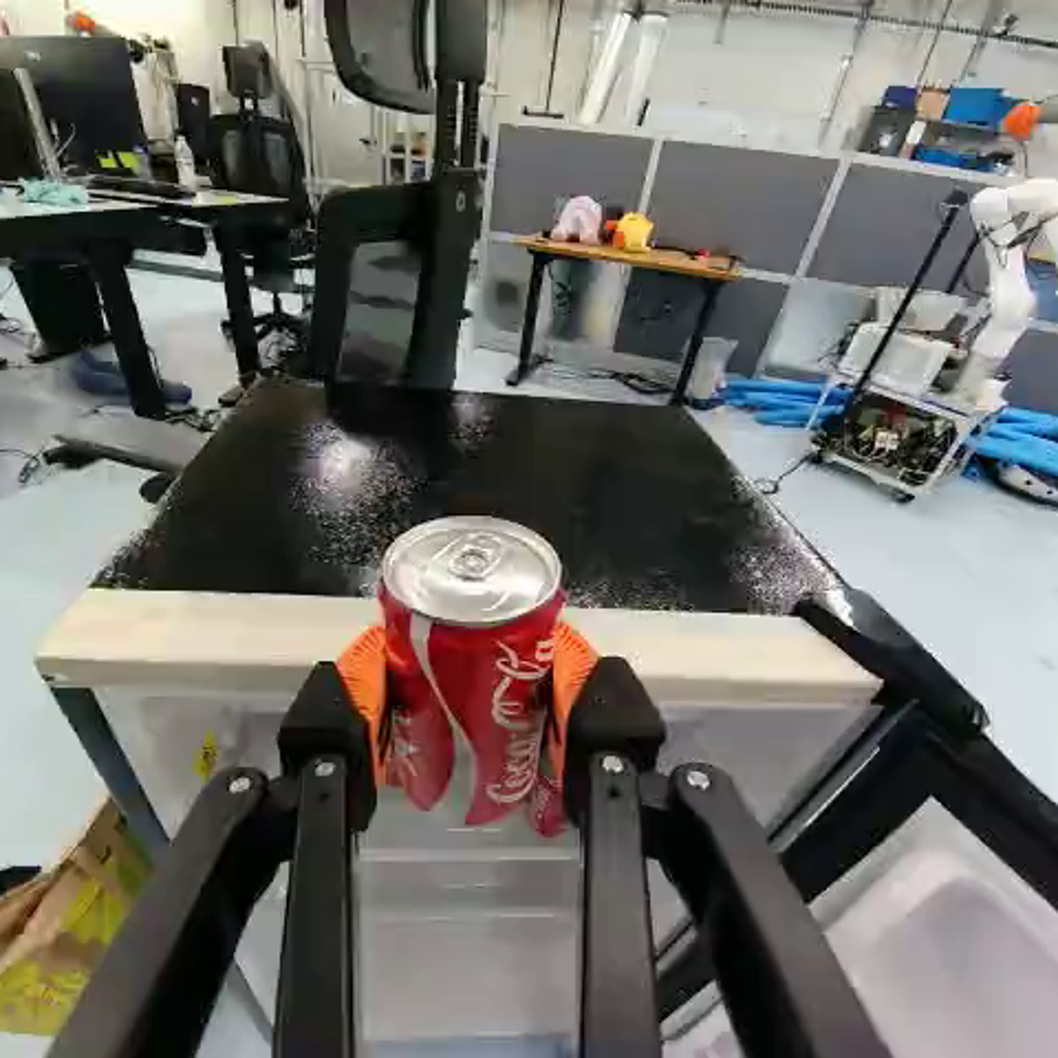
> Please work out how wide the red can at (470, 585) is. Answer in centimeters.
approx. 4.8 cm
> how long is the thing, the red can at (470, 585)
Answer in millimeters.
approx. 112 mm
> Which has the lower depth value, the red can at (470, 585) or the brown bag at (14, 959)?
the red can
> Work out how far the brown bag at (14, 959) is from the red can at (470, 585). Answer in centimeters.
approx. 80.6 cm
